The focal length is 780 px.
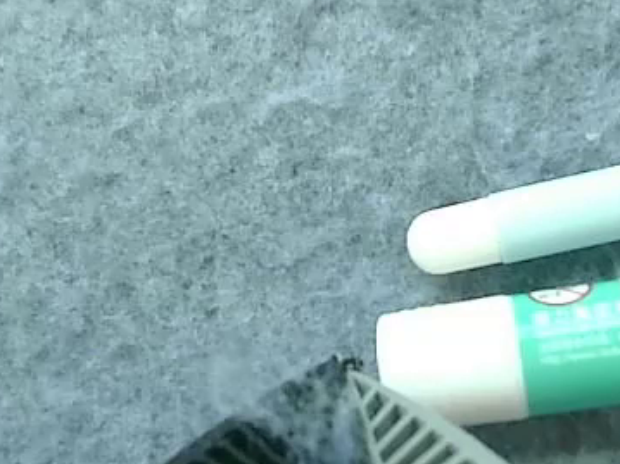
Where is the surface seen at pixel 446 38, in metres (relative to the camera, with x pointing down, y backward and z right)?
(-0.035, -0.143, 0.025)

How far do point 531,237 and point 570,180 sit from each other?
0.039ft

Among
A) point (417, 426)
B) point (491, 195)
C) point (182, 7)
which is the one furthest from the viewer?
point (182, 7)

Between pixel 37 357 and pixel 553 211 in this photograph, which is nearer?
pixel 553 211

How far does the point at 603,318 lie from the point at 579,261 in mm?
20

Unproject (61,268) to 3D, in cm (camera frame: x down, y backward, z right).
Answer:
(0.7, -15.5, -4.8)

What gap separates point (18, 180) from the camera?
0.528 feet

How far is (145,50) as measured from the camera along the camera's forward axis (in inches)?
6.24

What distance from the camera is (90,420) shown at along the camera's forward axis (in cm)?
14.8

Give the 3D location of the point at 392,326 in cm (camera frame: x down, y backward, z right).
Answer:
(1.5, -12.1, 1.3)

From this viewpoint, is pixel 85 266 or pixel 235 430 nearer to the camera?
pixel 235 430

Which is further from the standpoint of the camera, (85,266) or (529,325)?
(85,266)

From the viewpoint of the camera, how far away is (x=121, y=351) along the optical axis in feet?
0.489

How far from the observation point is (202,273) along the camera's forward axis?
0.484 feet

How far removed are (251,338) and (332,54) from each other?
0.182 ft

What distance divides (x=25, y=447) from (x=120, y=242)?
0.043 m

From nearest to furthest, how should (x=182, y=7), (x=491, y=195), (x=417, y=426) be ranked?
(x=417, y=426) → (x=491, y=195) → (x=182, y=7)

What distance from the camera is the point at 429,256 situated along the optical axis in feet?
0.428

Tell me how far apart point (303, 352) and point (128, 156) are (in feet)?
0.171

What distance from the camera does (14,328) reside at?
0.156 meters

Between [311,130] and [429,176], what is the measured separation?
0.079ft

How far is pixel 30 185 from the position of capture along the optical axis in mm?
160

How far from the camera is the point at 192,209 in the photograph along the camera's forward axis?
15.0 cm
